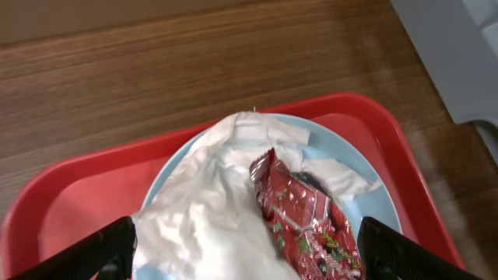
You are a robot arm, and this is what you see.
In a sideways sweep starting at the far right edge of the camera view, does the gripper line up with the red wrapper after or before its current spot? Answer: Before.
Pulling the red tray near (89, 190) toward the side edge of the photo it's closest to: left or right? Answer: Left.
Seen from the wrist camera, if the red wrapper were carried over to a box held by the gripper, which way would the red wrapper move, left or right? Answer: Left.
